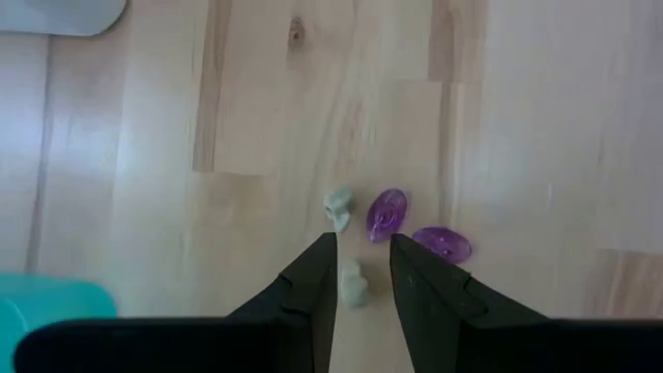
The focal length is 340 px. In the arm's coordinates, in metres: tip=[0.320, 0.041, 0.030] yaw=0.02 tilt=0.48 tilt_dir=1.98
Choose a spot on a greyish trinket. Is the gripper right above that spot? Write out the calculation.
Greyish trinket: pixel (352, 282)
Where the gripper would land: (374, 241)
Gap right in the picture ≈ -0.010 m
Gap up in the picture ≈ -0.018 m
Picture right, in the arm's axes = (cos(yaw), sin(yaw)) = (cos(0.02), sin(0.02)) = (1.000, 0.020)
Picture up, in the arm's axes = (-sin(yaw), cos(yaw)) = (-0.020, 1.000)
Move = gap right × picture right + gap up × picture up = -0.010 × (1.000, 0.020) + (-0.018) × (-0.020, 1.000) = (-0.010, -0.018) m
Target = tip + move = (0.320, 0.041) + (-0.010, -0.018) = (0.310, 0.023) m
Length of the move = √((-0.010)² + (-0.018)²) = 0.021 m
Lined up (within 0.02 m)? 0.021 ≥ 0.02, so no
